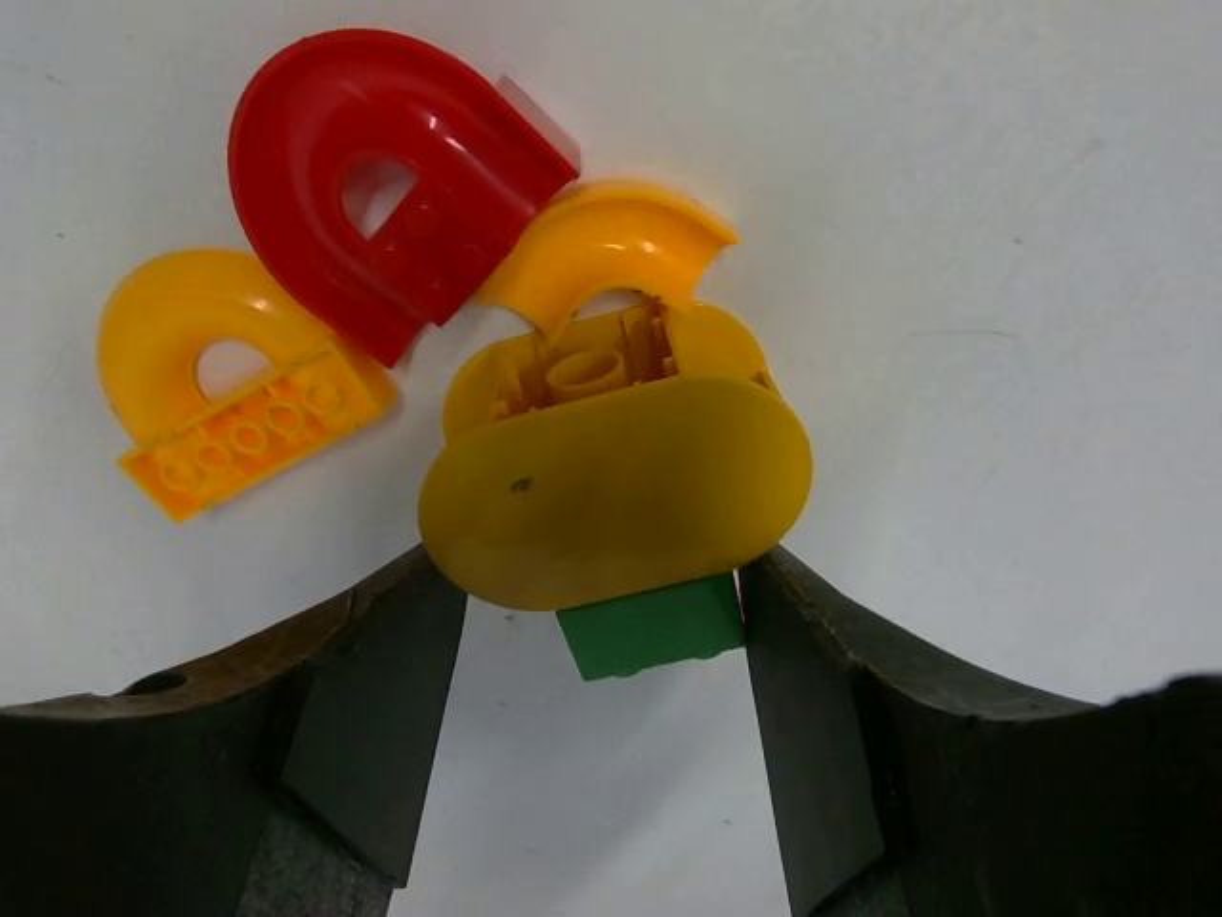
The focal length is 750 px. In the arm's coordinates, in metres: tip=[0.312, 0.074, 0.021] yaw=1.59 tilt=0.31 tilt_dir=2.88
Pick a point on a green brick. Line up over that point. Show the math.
Green brick: at (638, 631)
Where the gripper would land: (599, 546)
Offset right in the picture: about 0.006 m
Offset up in the picture: about -0.001 m
Picture right, in the arm's axes = (cos(yaw), sin(yaw)) = (cos(1.59), sin(1.59)) = (-0.019, 1.000)
Picture up, in the arm's axes = (-sin(yaw), cos(yaw)) = (-1.000, -0.019)
Move = offset right * picture right + offset up * picture up = 0.006 * (-0.019, 1.000) + (-0.001) * (-1.000, -0.019) = (0.001, 0.006) m
Target = tip + move = (0.312, 0.074) + (0.001, 0.006) = (0.313, 0.080) m
Distance to move = sqrt(0.001^2 + 0.006^2) = 0.006 m
Lined up already (within 0.02 m)? 0.006 < 0.02, so yes
